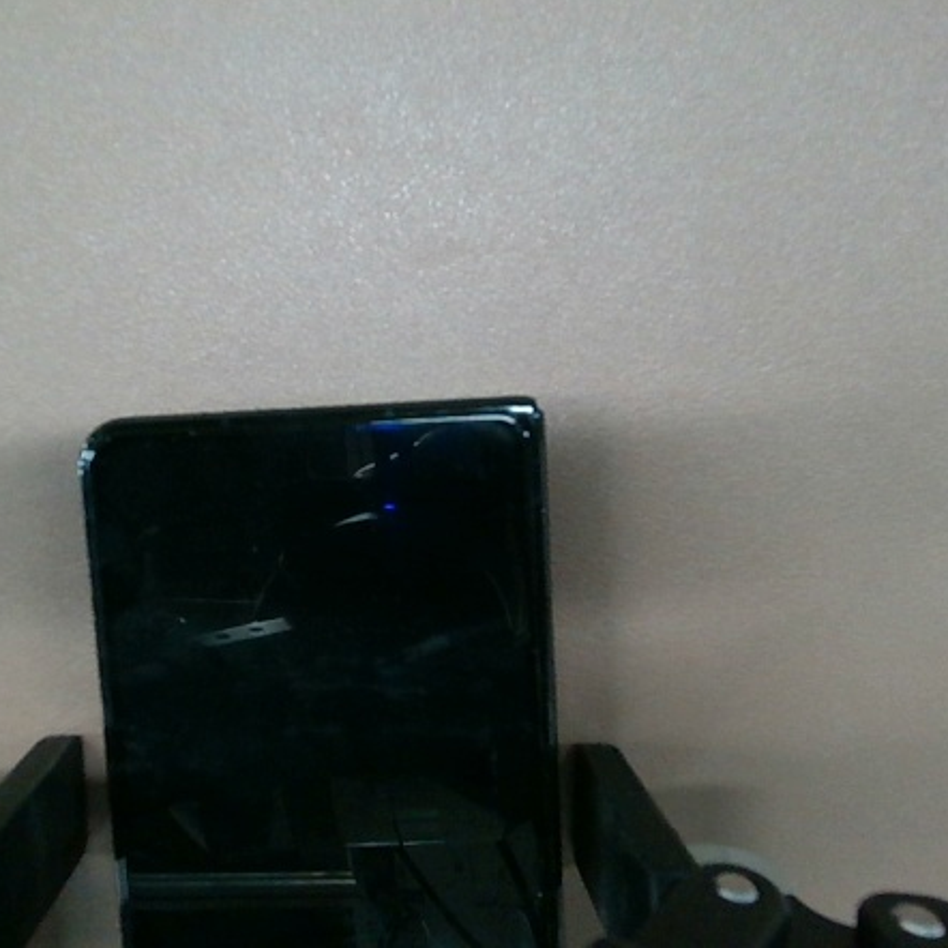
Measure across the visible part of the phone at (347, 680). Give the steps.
Actual span ≈ 6.5 cm
Edges: (104, 691), (552, 672)
Span in pixels = √((552 − 104)² + (691 − 672)²) = 448 px
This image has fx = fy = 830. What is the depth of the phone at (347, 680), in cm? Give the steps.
Depth = focal length × actual span / span in pixels = 830 × 6.5 / 448 = 12.0 cm
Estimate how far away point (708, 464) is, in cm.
13.2
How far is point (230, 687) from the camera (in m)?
0.120
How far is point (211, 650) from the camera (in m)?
0.119
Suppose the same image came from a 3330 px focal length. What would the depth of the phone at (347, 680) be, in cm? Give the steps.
Depth = focal length × actual span / span in pixels = 3330 × 6.5 / 448 = 48.3 cm
